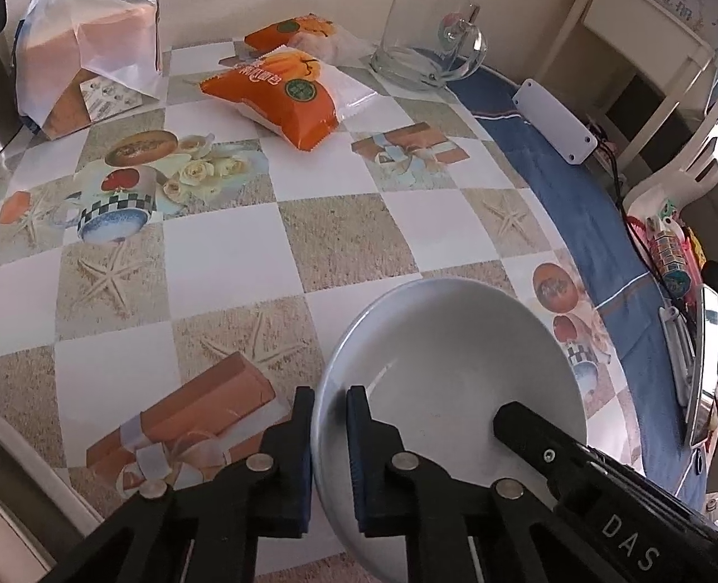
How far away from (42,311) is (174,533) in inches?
5.90

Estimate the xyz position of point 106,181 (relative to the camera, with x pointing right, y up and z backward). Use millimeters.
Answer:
(-158, 73, -166)

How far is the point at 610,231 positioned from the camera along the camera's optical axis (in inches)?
11.68

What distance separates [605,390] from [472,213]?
16.4cm

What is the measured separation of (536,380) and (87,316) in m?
0.217

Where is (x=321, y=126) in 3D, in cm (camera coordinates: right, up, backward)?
(-2.2, 11.0, -20.7)

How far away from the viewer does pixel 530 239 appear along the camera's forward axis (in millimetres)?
237

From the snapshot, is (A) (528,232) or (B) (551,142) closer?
(A) (528,232)

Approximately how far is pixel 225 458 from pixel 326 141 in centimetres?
20.7

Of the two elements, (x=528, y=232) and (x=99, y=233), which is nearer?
(x=99, y=233)

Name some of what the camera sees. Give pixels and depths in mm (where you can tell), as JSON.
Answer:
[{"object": "bagged loaf", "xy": [87, 59]}, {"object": "glass mug", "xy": [425, 45]}, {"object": "plain white bowl", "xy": [445, 372], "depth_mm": 144}]

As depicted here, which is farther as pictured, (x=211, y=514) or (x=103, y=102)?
(x=103, y=102)

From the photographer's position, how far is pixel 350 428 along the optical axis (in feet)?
0.319

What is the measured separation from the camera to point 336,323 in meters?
0.165

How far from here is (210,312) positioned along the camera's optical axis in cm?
15.1

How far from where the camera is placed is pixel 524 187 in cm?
27.0

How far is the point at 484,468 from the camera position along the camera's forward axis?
133mm

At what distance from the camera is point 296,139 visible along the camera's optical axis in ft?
0.646
